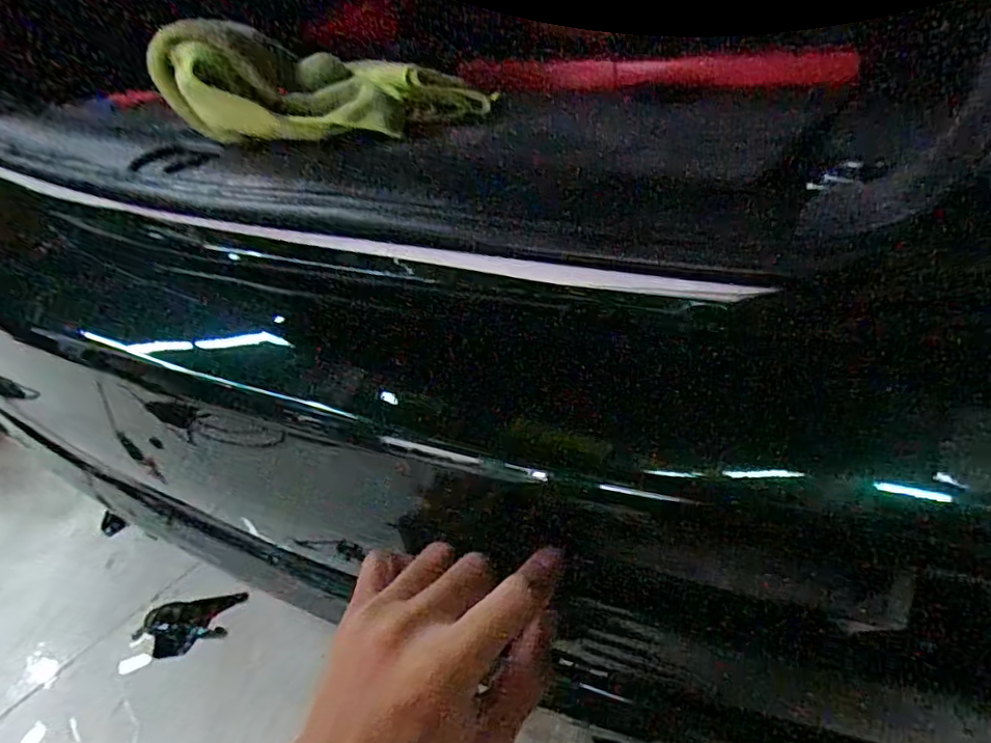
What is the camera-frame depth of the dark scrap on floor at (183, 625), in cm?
92.0
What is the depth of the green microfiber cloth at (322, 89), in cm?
52.6
